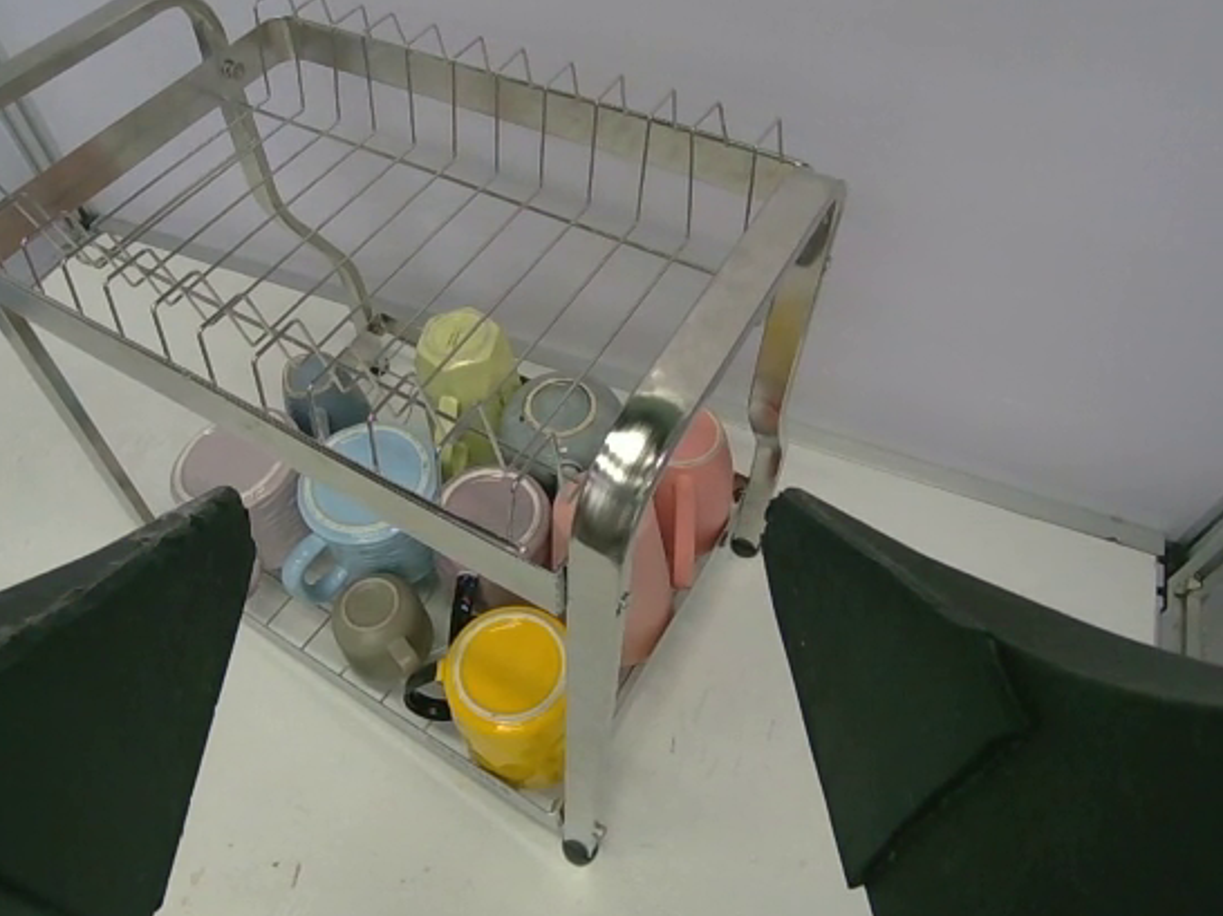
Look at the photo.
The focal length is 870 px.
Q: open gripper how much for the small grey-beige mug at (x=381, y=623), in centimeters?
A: 6.1 centimeters
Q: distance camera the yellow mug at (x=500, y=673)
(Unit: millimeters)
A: 511 millimeters
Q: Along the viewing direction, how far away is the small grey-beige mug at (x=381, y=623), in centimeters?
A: 57.2 centimeters
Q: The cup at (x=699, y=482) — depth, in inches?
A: 22.6 inches
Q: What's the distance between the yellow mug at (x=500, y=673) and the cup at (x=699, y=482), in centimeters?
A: 17.9 centimeters
